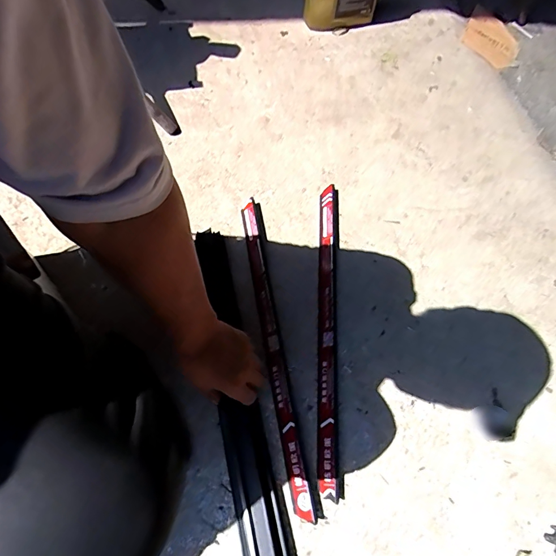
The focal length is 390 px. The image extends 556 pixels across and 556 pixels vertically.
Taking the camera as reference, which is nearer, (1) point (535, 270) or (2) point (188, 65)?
(1) point (535, 270)

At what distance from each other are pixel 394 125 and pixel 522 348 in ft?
1.910

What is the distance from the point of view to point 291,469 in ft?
1.851

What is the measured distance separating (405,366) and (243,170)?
1.692 ft

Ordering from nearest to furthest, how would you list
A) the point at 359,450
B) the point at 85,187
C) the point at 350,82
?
the point at 85,187, the point at 359,450, the point at 350,82

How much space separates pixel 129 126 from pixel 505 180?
2.893 feet

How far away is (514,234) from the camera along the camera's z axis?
806 millimetres

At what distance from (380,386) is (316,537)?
0.779ft

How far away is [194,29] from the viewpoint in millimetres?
1058

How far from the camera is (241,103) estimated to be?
3.094 ft

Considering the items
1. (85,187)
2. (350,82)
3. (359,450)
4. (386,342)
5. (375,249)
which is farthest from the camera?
(350,82)

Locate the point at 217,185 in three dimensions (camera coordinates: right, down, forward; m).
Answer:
(-0.126, -0.192, 0.812)

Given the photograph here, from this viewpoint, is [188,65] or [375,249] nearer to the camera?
[375,249]

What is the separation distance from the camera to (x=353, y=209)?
80.6 centimetres

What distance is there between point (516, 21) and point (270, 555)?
1.656 meters

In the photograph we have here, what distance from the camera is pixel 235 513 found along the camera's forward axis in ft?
1.775

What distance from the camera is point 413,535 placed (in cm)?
54.5

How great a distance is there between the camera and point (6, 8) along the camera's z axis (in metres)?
0.157

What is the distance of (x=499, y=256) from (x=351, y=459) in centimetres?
50.0

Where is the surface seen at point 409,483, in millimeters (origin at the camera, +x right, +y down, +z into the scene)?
(195, 304, 574)

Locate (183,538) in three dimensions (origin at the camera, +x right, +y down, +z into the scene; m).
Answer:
(-0.127, 0.352, 0.524)

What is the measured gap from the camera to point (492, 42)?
4.056ft

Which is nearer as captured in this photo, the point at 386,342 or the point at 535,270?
the point at 386,342
